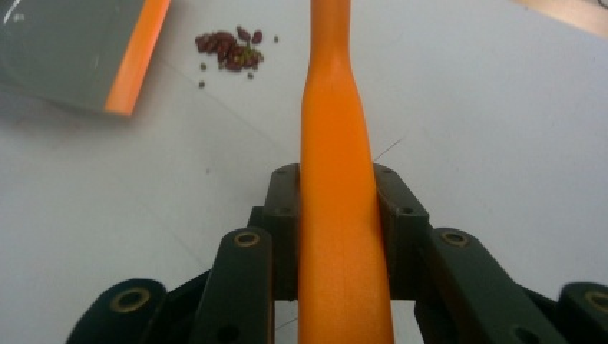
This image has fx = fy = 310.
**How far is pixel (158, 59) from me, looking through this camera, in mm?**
269 millimeters.

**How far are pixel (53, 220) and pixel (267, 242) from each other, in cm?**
19.6 centimeters.

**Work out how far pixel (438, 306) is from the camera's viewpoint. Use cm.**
6.7 centimeters.

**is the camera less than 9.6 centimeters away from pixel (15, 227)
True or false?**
False.

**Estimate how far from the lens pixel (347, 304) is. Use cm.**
7.1 centimeters.

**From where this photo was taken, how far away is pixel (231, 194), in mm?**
208 millimeters.

